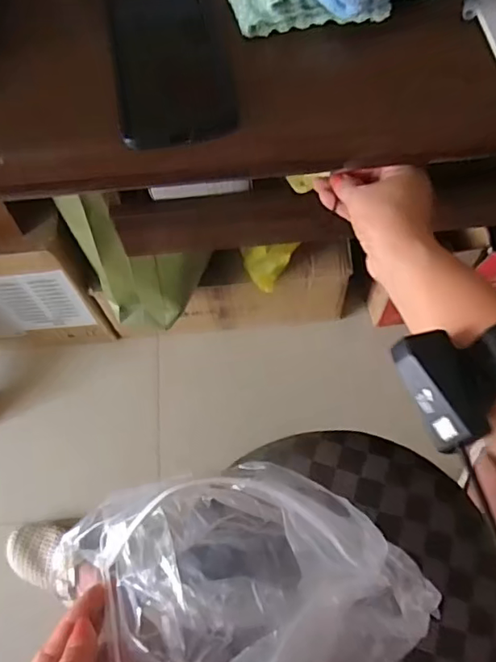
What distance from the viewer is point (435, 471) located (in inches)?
22.27

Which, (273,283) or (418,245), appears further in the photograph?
(273,283)

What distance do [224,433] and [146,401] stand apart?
6.94 inches

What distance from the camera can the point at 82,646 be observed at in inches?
12.09

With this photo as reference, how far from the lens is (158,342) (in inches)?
44.02

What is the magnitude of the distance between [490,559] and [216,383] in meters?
0.71

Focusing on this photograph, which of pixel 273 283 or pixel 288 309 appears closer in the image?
pixel 273 283

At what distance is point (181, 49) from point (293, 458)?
1.261ft

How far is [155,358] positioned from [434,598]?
2.520ft

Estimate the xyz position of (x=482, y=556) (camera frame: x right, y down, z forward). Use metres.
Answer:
(0.226, 0.217, 0.520)

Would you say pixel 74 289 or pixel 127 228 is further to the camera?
pixel 74 289

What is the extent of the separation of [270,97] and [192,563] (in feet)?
1.34

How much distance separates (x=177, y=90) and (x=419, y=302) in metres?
0.23

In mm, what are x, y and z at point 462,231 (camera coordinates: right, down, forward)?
(372, -172, 947)

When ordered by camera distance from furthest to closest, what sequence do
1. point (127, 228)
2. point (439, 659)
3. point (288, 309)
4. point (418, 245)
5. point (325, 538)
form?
point (288, 309) → point (127, 228) → point (439, 659) → point (418, 245) → point (325, 538)

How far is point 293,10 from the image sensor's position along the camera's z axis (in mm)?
409

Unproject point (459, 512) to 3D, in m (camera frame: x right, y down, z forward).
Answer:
(0.209, 0.179, 0.536)

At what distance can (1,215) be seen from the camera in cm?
78.0

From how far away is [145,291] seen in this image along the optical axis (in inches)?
33.72

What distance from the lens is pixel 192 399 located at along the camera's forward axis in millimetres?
1129

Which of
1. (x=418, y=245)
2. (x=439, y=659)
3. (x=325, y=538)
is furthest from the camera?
(x=439, y=659)

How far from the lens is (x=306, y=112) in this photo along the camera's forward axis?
1.416ft

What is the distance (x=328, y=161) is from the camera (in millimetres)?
441
